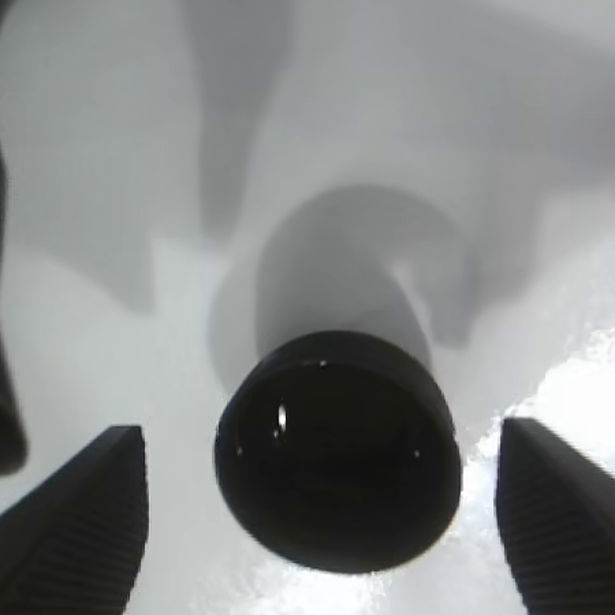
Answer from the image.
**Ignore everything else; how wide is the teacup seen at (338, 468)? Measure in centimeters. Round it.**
5

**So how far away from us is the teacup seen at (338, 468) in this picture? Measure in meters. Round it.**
0.17

